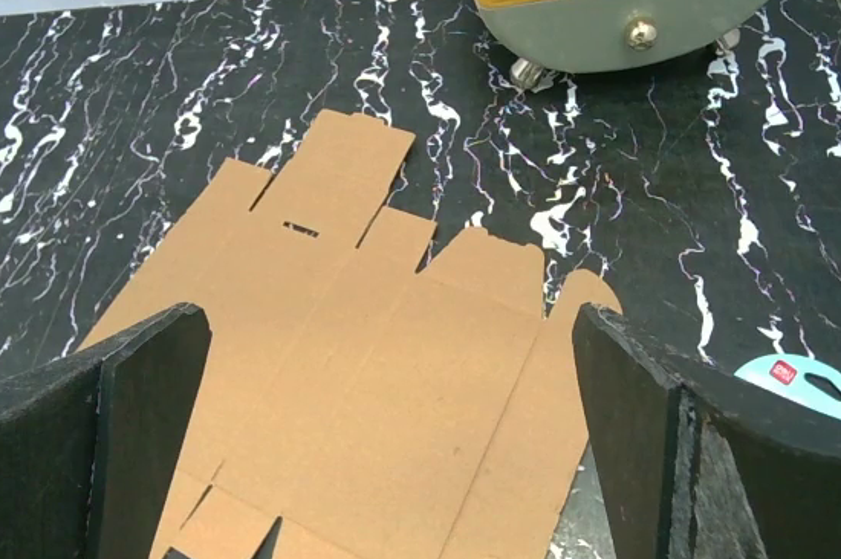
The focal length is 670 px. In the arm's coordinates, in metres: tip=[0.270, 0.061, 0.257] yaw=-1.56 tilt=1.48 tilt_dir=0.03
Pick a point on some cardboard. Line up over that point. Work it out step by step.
Cardboard: at (384, 436)
Where the gripper would land: (480, 536)
Error right in the picture ≈ -0.053 m
Error up in the picture ≈ 0.058 m
Picture right, in the arm's axes = (cos(yaw), sin(yaw)) = (cos(-1.56), sin(-1.56)) = (0.011, -1.000)
Picture up, in the arm's axes = (-sin(yaw), cos(yaw)) = (1.000, 0.011)
Move = error right × picture right + error up × picture up = -0.053 × (0.011, -1.000) + 0.058 × (1.000, 0.011) = (0.057, 0.054) m
Goal = tip + move = (0.270, 0.061) + (0.057, 0.054) = (0.327, 0.115) m
Distance to move = √(0.057² + 0.054²) = 0.079 m
Lined up to begin with (within 0.02 m)? 0.079 ≥ 0.02, so no
